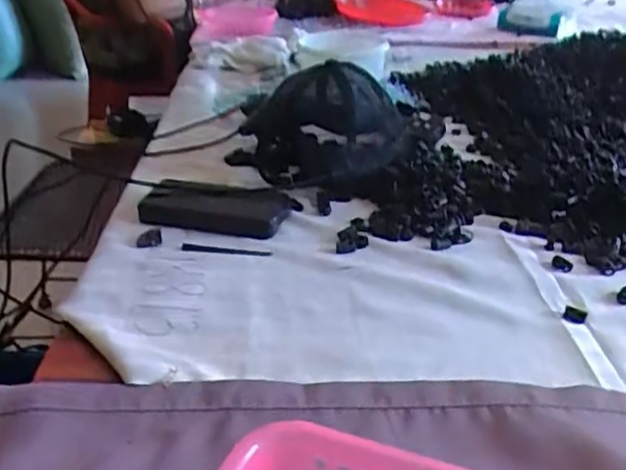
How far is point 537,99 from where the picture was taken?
39.49 inches

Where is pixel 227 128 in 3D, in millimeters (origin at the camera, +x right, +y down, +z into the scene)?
(-133, -165, 1036)

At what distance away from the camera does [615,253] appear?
675mm

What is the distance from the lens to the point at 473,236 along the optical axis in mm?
723

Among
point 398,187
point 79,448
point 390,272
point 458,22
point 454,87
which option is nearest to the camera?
point 79,448

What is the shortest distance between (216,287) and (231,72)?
79.9 centimetres

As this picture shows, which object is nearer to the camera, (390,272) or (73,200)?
(390,272)

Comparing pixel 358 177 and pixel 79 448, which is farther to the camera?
pixel 358 177

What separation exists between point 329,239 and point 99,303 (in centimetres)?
24.6

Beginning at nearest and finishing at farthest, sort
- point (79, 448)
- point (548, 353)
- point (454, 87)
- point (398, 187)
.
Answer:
point (79, 448) → point (548, 353) → point (398, 187) → point (454, 87)

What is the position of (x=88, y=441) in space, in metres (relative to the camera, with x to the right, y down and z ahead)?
(-0.159, 0.146, 0.471)

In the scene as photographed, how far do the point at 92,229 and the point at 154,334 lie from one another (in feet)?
1.37

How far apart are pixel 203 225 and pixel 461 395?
36.2 cm

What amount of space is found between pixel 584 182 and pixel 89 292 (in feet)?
1.73

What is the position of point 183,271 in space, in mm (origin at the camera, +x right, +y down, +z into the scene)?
(-128, 36, 661)

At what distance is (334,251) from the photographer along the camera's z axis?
0.71 meters

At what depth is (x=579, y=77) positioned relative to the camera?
1.08 m

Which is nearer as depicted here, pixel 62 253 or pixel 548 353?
pixel 548 353

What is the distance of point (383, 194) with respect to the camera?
783 mm

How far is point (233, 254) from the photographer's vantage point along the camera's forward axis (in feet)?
2.29

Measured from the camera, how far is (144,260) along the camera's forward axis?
2.208ft

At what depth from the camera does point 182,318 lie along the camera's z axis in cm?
59.9

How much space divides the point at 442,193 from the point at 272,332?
282 millimetres
